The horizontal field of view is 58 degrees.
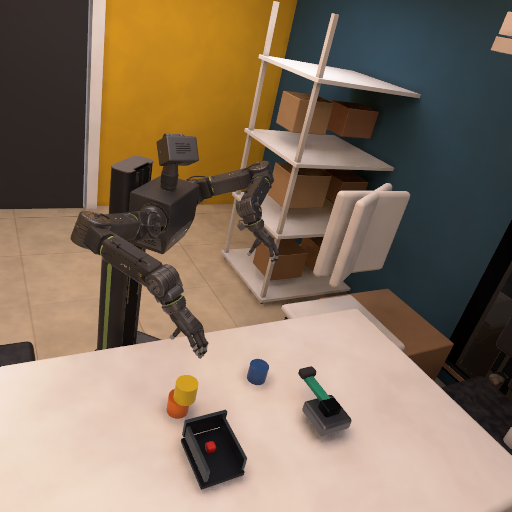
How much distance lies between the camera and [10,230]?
3.49 metres

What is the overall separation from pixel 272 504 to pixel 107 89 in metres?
3.40

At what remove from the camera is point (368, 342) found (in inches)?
76.71

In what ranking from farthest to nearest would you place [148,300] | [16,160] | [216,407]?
[16,160] → [148,300] → [216,407]

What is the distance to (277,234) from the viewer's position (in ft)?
9.98

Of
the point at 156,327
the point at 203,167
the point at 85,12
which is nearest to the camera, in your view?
the point at 156,327

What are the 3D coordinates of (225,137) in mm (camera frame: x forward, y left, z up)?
(4391, 292, 1136)

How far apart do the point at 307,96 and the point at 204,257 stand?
1485mm

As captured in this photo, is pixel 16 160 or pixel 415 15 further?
pixel 16 160

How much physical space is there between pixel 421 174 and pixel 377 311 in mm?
1005

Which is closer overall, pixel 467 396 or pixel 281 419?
pixel 281 419

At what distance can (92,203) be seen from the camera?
13.294ft

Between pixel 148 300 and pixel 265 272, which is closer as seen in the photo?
pixel 148 300

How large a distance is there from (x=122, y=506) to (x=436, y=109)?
8.998 ft

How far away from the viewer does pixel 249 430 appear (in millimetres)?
1418

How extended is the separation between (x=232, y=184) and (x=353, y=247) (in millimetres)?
713

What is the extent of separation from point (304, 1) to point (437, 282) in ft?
8.76

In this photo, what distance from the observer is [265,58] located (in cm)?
301.1

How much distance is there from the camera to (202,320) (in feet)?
9.89

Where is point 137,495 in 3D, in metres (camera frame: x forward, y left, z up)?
(1.168, 0.302, -0.611)

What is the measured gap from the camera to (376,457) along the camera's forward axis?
4.688ft

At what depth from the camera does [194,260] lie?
3665 millimetres

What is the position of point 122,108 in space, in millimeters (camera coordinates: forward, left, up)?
(3813, 1111, 1228)
